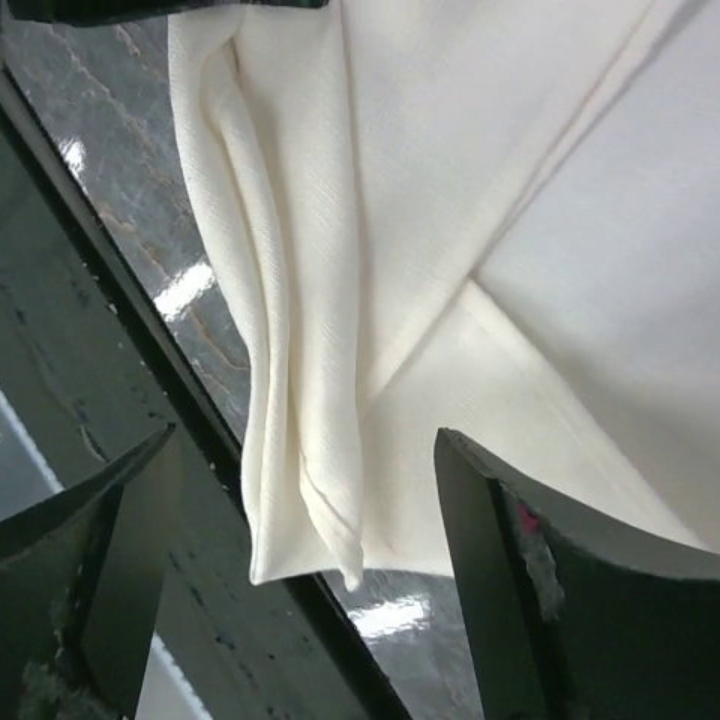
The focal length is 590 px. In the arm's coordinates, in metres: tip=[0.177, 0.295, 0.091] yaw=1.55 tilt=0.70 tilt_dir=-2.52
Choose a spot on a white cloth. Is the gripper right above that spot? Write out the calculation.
White cloth: pixel (419, 176)
Going straight down, the gripper lands at: (407, 356)
Offset right in the image ≈ 0.003 m
Offset up in the image ≈ 0.063 m
Image right, in the arm's axes = (cos(yaw), sin(yaw)) = (cos(1.55), sin(1.55)) = (0.021, 1.000)
Image up, in the arm's axes = (-sin(yaw), cos(yaw)) = (-1.000, 0.021)
Move = offset right × image right + offset up × image up = 0.003 × (0.021, 1.000) + 0.063 × (-1.000, 0.021) = (-0.063, 0.004) m
Goal = tip + move = (0.177, 0.295) + (-0.063, 0.004) = (0.114, 0.299) m
Length of the move = √((-0.063)² + 0.004²) = 0.063 m
Lined up (within 0.02 m)? 0.063 ≥ 0.02, so no
